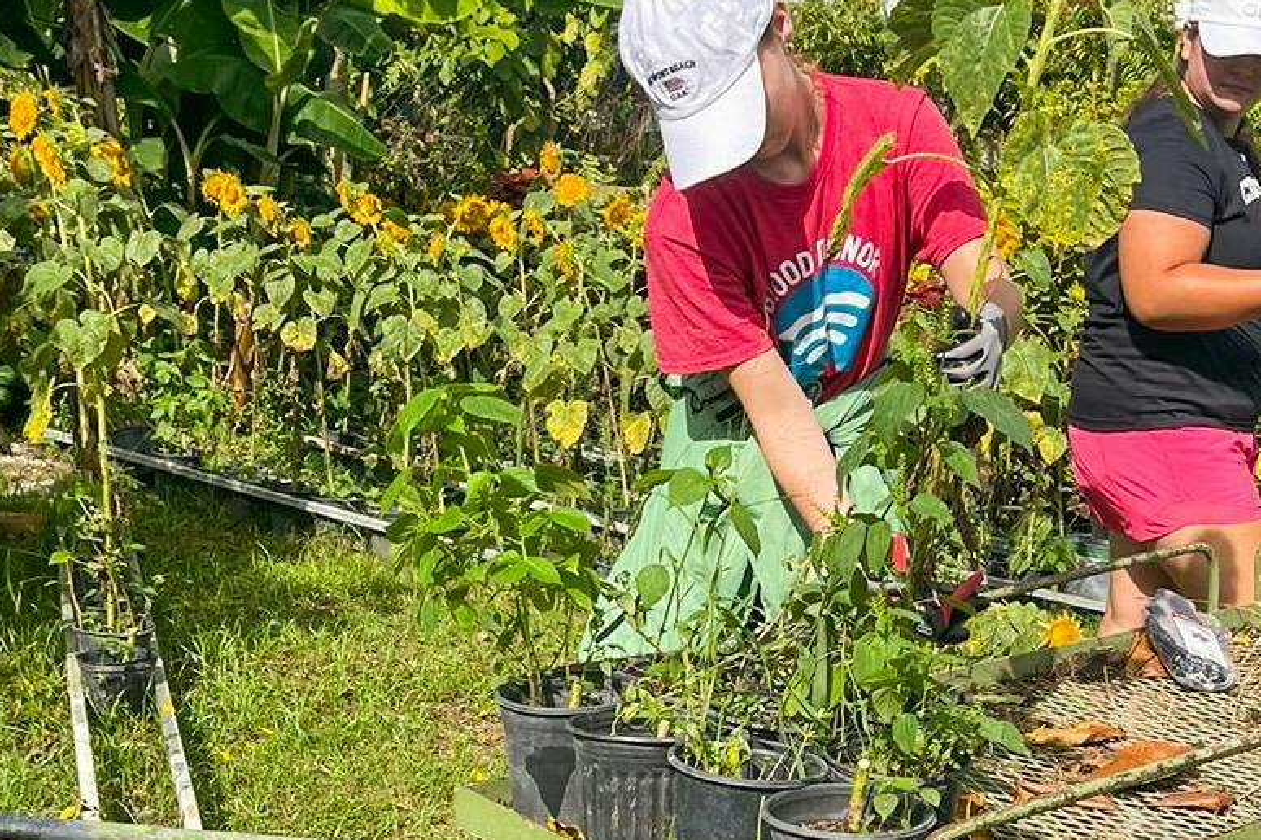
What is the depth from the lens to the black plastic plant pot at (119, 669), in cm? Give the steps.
Opposite edges: (104, 632), (104, 711)
Actual span across the view ≈ 19.6 cm
Span in the image = 711 − 632 = 79 px
Focal length ≈ 1760 px
Depth = focal length × actual span ÷ span in the image = 1760 × 19.6 ÷ 79 = 436.7 cm
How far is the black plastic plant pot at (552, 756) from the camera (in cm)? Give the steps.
Opposite edges: (569, 668), (515, 811)
Actual span across the view ≈ 20.8 cm
Span in the image = √((569 − 515)² + (811 − 668)²) = 153 px
Depth = focal length × actual span ÷ span in the image = 1760 × 20.8 ÷ 153 = 239.3 cm
